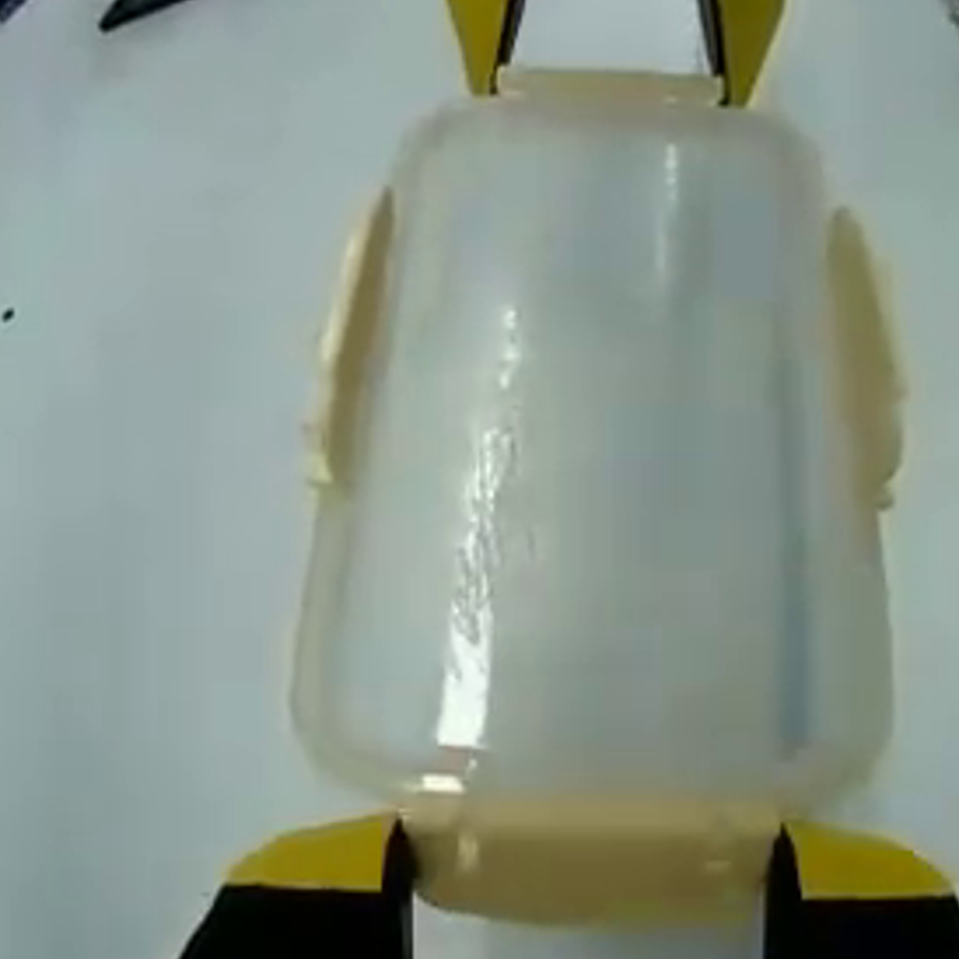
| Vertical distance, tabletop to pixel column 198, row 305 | 0.0 in. |
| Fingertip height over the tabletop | 4.1 in. |
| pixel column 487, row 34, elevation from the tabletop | 5.5 in. |
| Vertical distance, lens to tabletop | 9.3 in. |
